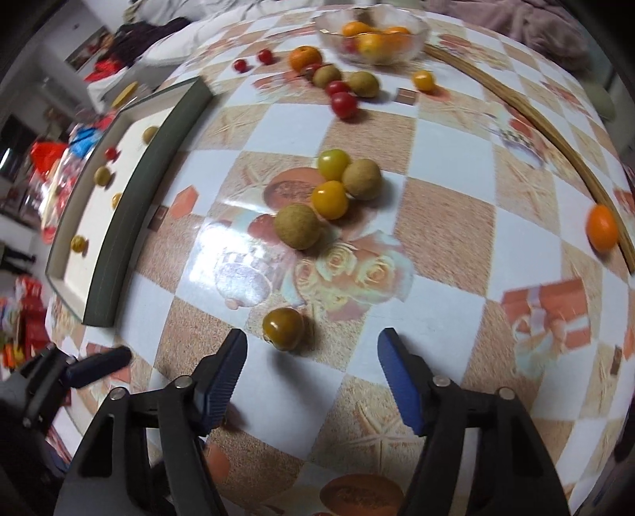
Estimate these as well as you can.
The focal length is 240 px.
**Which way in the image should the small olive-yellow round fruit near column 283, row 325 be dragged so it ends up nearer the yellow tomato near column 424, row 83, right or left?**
right

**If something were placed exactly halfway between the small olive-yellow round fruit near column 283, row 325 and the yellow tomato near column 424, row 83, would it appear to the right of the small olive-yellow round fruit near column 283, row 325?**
yes

